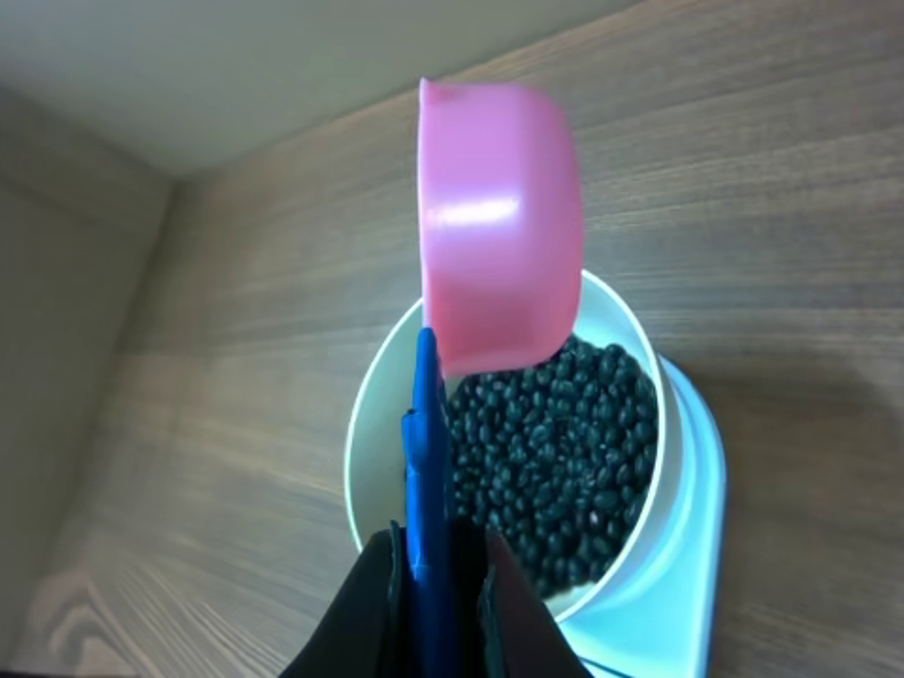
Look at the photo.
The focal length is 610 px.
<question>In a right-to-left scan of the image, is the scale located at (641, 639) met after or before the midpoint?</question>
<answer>before</answer>
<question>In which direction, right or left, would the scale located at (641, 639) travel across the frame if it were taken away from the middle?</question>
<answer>right</answer>
